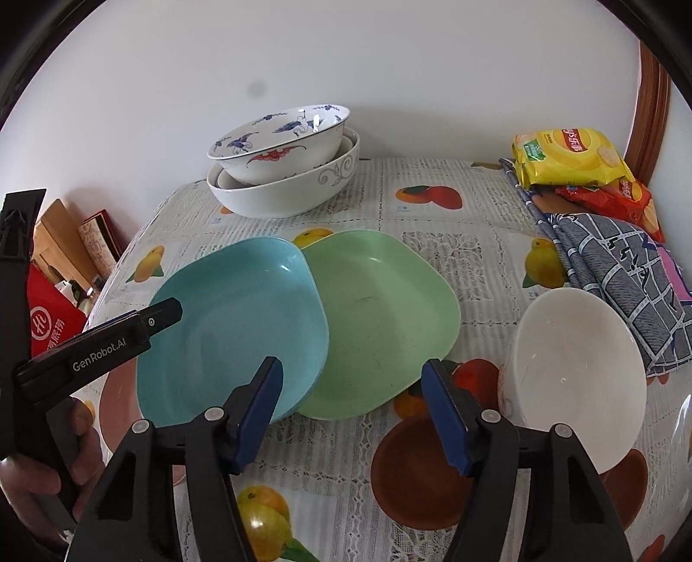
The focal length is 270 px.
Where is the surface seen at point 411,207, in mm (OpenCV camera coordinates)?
(69, -101, 292)

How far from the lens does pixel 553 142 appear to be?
0.797ft

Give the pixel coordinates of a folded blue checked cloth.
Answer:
[614,268]

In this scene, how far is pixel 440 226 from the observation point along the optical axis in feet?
0.872

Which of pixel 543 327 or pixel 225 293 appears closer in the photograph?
pixel 543 327

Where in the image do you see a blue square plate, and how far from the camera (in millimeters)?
(242, 319), 185 millimeters

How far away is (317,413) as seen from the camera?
14.8 centimetres

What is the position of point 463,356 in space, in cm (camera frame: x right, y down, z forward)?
(8.4, 4.6, 18.3)

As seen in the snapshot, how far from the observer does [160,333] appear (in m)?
0.165

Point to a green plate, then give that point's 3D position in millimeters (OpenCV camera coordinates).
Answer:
(380,319), at (23, 20, 209)

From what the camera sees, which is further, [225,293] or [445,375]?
[225,293]

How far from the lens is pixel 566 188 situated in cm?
26.4

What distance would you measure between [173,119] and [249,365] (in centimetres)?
47.9

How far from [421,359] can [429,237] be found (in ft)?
0.427

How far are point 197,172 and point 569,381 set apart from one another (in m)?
0.624

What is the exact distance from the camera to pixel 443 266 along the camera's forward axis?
0.235 m

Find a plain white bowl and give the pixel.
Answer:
[579,384]

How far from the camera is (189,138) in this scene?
0.361 m

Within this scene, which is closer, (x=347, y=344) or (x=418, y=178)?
(x=347, y=344)

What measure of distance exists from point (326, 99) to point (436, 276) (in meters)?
0.327

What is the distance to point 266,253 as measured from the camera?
7.53 inches
